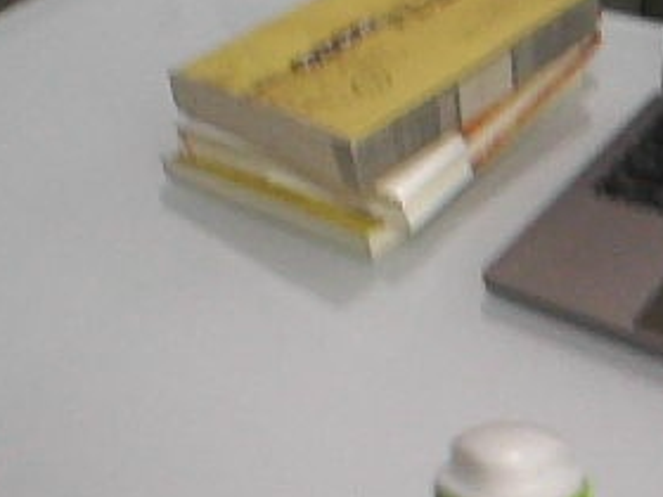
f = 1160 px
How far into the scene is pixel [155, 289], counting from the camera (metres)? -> 0.613 metres
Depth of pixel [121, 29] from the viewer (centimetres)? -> 86.5 centimetres
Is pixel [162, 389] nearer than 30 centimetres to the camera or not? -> nope
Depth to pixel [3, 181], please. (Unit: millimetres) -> 717 millimetres
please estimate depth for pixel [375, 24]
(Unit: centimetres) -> 67.7 centimetres
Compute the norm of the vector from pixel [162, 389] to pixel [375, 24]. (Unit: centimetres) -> 25.3 centimetres
